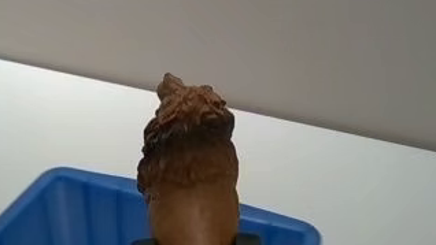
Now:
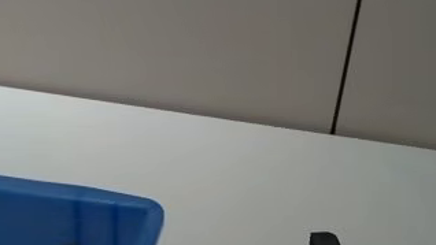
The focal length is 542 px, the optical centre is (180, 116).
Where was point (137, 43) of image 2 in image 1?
[279, 55]
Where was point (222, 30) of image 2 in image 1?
[371, 46]
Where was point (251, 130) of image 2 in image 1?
[395, 152]
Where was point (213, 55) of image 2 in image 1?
[358, 71]
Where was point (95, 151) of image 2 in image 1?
hidden
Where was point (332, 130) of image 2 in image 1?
out of view
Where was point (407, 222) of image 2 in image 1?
out of view
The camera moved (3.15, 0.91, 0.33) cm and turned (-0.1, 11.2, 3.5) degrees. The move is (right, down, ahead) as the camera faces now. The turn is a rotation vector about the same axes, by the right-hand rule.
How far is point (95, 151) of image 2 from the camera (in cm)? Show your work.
Same point in image 1: hidden, so can't triangulate
Estimated depth ~ 48.7 cm
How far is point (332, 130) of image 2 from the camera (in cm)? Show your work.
Same point in image 1: out of view, so can't triangulate
Estimated depth ~ 53.7 cm
